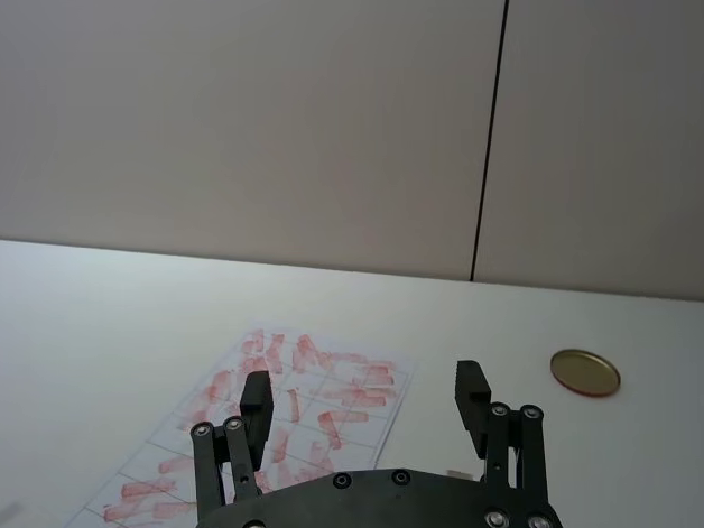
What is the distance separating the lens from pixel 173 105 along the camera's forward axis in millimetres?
556

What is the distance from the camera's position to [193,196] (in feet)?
2.034

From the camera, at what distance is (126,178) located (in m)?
0.627

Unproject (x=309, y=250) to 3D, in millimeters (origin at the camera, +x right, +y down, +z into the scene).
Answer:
(-60, -19, 629)

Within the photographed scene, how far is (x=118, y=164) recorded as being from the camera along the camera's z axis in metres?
0.617

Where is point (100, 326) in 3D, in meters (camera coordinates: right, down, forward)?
(-0.306, 0.077, 0.531)

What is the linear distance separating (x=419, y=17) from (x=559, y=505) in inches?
18.38

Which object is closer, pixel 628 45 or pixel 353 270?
pixel 628 45

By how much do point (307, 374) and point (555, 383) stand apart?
0.253 meters

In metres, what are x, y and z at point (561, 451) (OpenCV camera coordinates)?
(0.183, 0.164, 0.383)

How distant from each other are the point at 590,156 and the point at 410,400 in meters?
0.335

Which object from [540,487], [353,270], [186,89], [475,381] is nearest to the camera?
[540,487]

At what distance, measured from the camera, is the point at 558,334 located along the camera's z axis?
0.507 m

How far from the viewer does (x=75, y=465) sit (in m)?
0.381

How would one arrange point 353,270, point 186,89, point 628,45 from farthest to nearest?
point 353,270, point 186,89, point 628,45

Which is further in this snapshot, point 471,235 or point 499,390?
point 471,235

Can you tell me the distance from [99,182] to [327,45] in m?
0.395

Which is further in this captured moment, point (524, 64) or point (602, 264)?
point (602, 264)

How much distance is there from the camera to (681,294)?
21.89 inches

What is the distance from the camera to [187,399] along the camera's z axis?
0.435 meters

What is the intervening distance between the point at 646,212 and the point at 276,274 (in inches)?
18.43

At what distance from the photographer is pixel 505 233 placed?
560mm

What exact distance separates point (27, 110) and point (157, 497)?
551 millimetres
